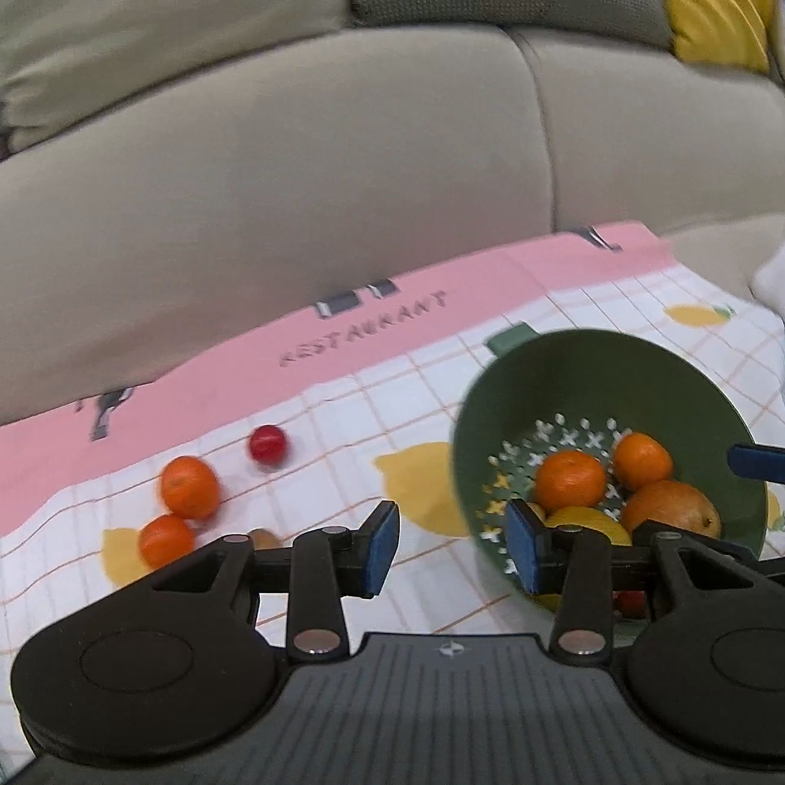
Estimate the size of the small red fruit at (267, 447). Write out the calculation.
Actual size ≈ 2.9 cm
Edges: (264, 464), (272, 425)
Size in pixels = sqrt((272 - 264)^2 + (464 - 425)^2) = 40 px
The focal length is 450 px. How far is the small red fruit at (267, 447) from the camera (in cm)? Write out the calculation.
Distance from the camera = focal length * actual size / size in pixels = 450 * 2.9 / 40 = 32.6 cm
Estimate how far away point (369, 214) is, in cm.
42.5
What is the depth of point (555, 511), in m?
0.27
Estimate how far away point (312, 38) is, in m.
0.35
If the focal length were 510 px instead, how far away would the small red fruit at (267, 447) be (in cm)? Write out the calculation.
Distance from the camera = focal length * actual size / size in pixels = 510 * 2.9 / 40 = 37.0 cm
